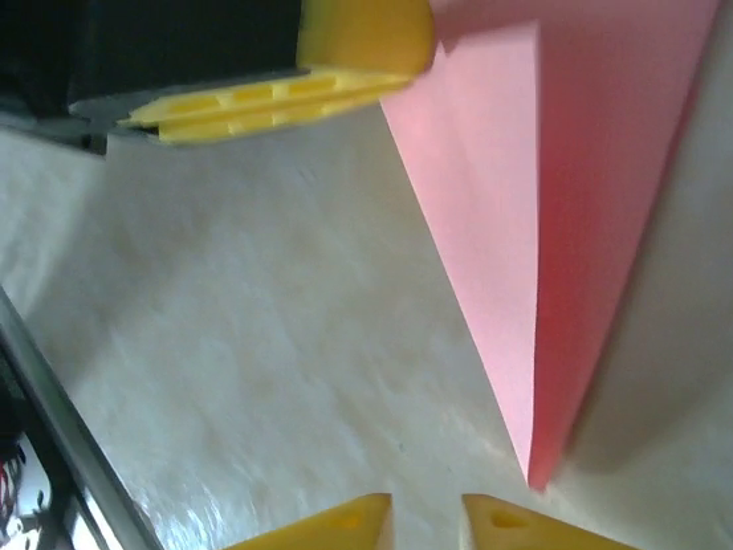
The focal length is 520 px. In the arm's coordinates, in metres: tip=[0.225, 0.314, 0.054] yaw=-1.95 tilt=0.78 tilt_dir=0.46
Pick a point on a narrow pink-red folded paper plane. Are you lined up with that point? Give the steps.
Narrow pink-red folded paper plane: at (557, 225)
Going straight down, the gripper lands at: (525, 475)
Offset right in the image ≈ 0.012 m
Offset up in the image ≈ 0.057 m
Image right, in the arm's axes = (cos(yaw), sin(yaw)) = (cos(-1.95), sin(-1.95)) = (-0.370, -0.929)
Image up, in the arm's axes = (-sin(yaw), cos(yaw)) = (0.929, -0.370)
Move = offset right × image right + offset up × image up = 0.012 × (-0.370, -0.929) + 0.057 × (0.929, -0.370) = (0.049, -0.032) m
New position = tip + move = (0.225, 0.314) + (0.049, -0.032) = (0.274, 0.282) m
Length of the move = √(0.049² + (-0.032)²) = 0.059 m
Lined up (within 0.02 m)? 0.059 ≥ 0.02, so no
